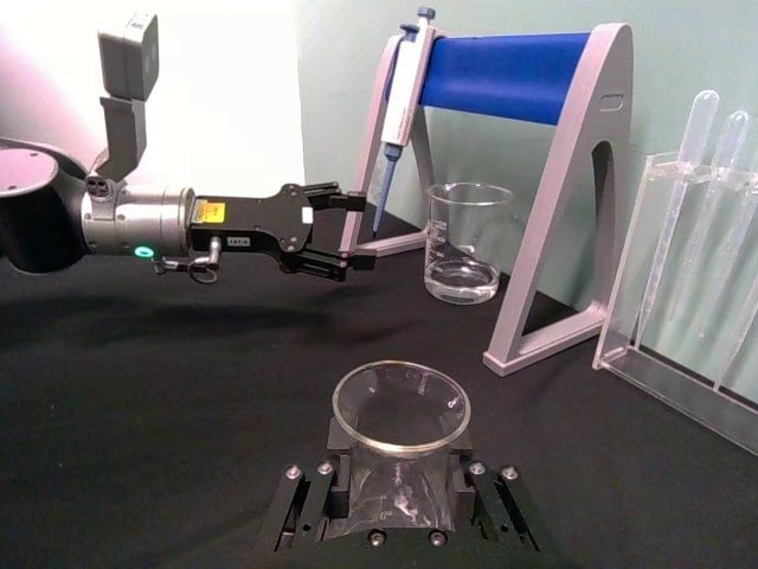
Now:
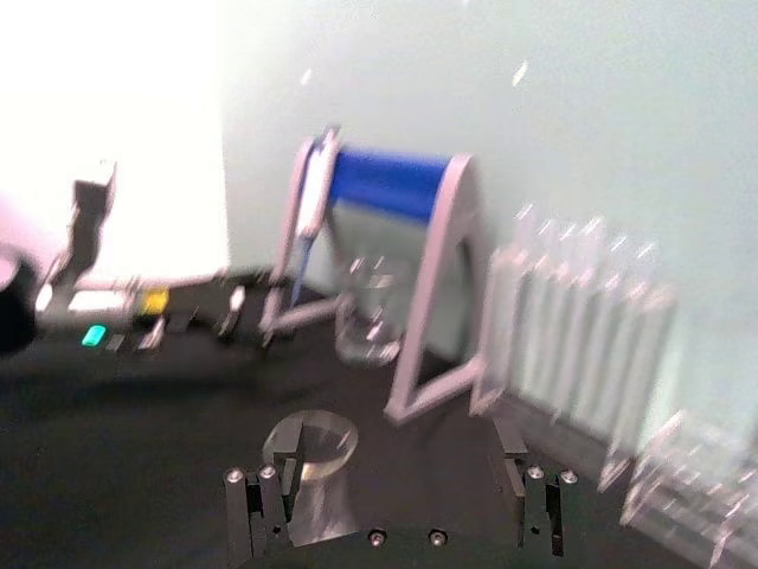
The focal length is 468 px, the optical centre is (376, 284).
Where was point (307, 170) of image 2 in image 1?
[396, 64]
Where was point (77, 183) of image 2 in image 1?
[104, 38]
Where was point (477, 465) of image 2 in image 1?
[607, 437]
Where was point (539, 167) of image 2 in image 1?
[728, 36]
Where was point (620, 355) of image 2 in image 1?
out of view
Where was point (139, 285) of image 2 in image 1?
[194, 195]
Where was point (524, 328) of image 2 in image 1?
[672, 267]
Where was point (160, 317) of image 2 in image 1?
[217, 232]
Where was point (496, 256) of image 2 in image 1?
[649, 166]
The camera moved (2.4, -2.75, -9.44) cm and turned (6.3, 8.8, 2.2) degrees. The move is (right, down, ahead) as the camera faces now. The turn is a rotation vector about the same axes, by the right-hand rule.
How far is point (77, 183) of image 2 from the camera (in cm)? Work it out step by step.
Match in image 1: (104, 38)
Lens distortion: small
With the camera's turn undone = (104, 38) rotated by (-6.3, -8.8, -2.2) degrees = (6, 90)
Shift in y = 90 - 183 = -93 px
Pixels from centre = 90 - 284 = -194 px
Depth = (focal length * move down - pixels from centre * move ahead) / shift = (468 * (-2.75) - (-194) * (-9.44)) / (-93) = (-1287 - 1831.36) / (-93) = -3118.36 / (-93) = 33.5 cm
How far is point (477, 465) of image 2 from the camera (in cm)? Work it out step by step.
Match in image 1: (607, 437)
Lens distortion: small
With the camera's turn undone = (607, 437) rotated by (-6.3, -8.8, -2.2) degrees = (537, 477)
Shift in x = 537 - 477 = 60 px
Pixels from centre = 537 - 376 = 161 px
Depth = (focal length * move right - pixels from centre * move ahead) / shift = (468 * 2.4 - 161 * (-9.44)) / 60 = (1123.2 - (-1519.84)) / 60 = 2643.04 / 60 = 44.1 cm
